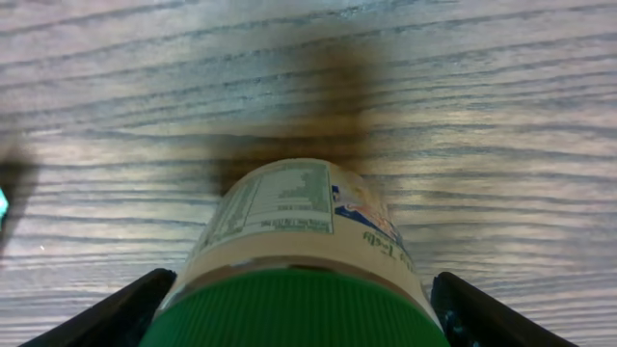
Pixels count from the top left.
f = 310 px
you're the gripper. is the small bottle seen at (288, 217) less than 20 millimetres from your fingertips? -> no
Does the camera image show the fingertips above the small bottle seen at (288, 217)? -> no
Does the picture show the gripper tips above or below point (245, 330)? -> above
